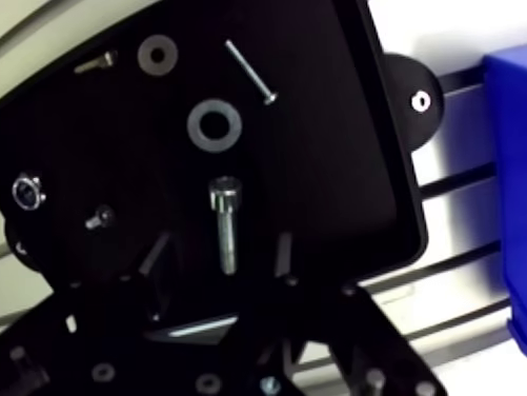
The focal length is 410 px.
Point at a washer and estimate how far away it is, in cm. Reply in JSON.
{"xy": [217, 106], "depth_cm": 16.3}
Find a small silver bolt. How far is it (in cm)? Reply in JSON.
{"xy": [103, 62], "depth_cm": 14.5}
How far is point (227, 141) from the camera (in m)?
0.17
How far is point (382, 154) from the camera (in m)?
0.18
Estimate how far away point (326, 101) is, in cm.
16.6
